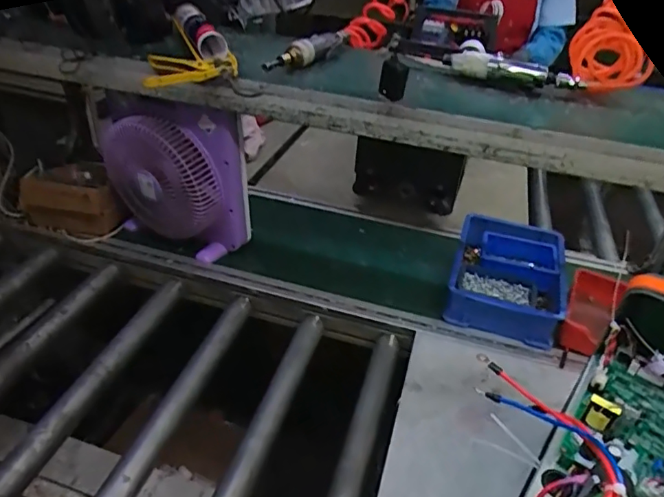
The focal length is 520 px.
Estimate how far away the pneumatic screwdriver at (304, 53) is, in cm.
97.3
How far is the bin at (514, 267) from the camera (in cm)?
107.0
